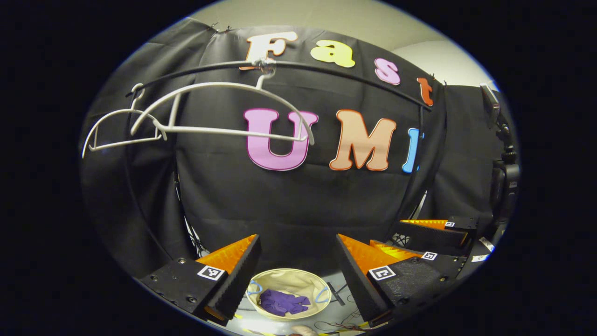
**Question:** How far is the cream laundry hamper at (292, 276) away from the black rail at (326, 70) (centimeters)? Write numbers in words.
**Answer:** Seventy-six centimetres.

**Question:** From this vantage point, how far off is the cream laundry hamper at (292, 276) (centimeters)? Write numbers in words.
**Answer:** Forty-seven centimetres.

**Question:** The black rail at (326, 70) and the spot at (411, 90): which is further from the camera?
**Answer:** The spot at (411, 90).

